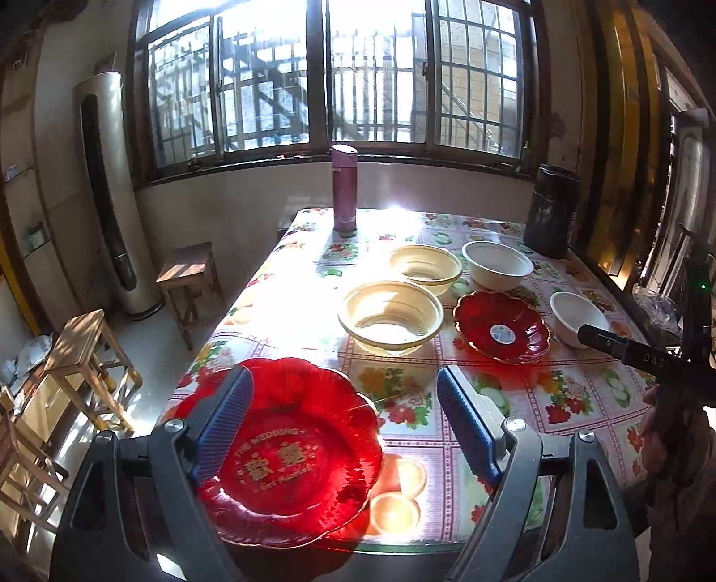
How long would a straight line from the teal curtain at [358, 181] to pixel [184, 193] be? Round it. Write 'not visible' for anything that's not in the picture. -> not visible
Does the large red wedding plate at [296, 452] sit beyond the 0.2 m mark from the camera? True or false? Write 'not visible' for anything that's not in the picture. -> True.
